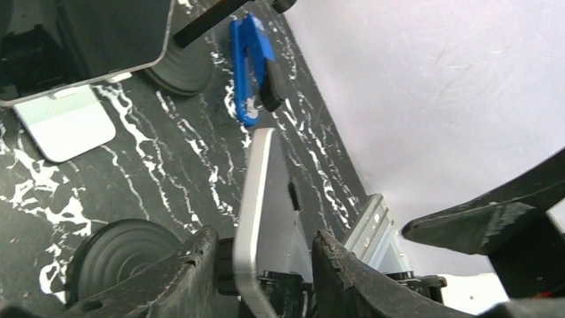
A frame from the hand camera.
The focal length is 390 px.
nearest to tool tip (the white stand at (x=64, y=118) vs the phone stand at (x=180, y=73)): the white stand
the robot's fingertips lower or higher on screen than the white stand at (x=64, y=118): lower
